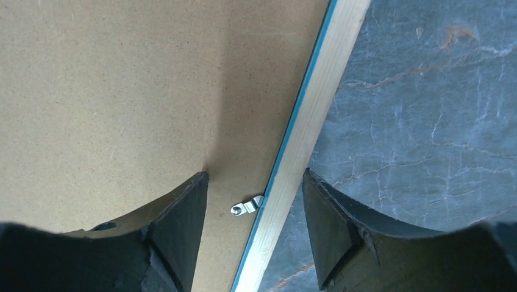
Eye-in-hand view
Quick sanity check: is the small metal clip near 246,207 closer than 2 inches to the end effector tips? Answer in JSON.
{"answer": true}
